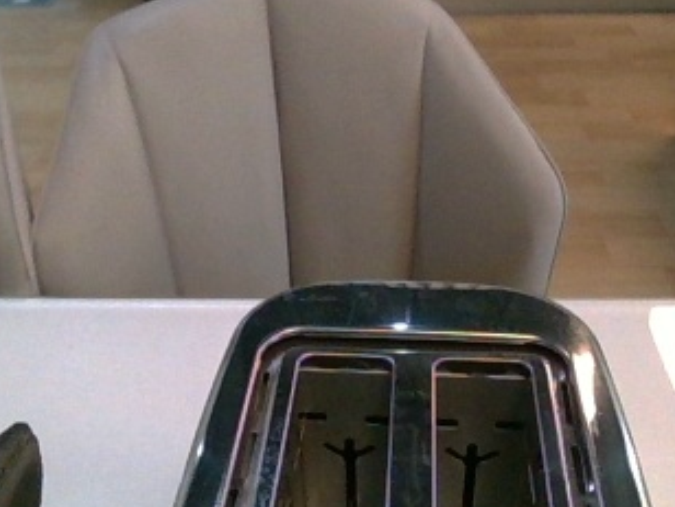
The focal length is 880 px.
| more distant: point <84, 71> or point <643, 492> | point <84, 71> |
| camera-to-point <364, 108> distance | 34.0 inches |
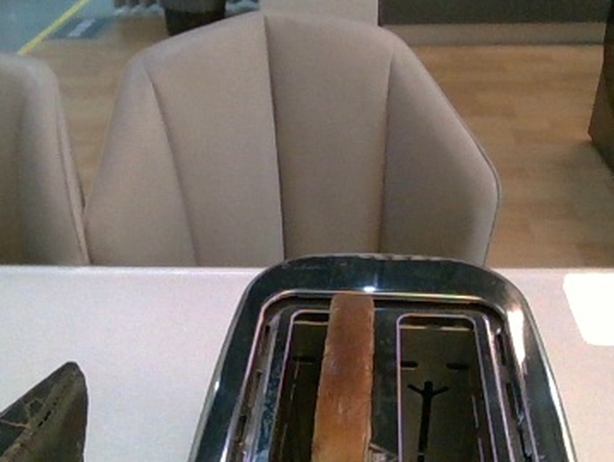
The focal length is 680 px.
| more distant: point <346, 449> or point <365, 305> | point <365, 305> |
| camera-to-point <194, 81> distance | 32.8 inches |
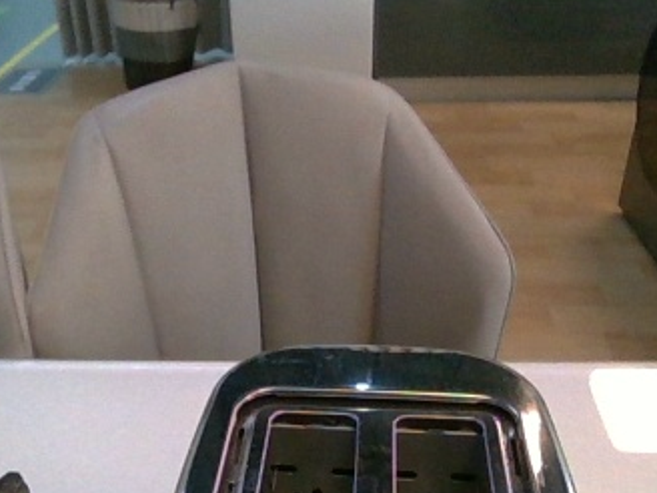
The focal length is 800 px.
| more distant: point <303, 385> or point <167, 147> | point <167, 147> |
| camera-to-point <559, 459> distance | 12.5 inches |
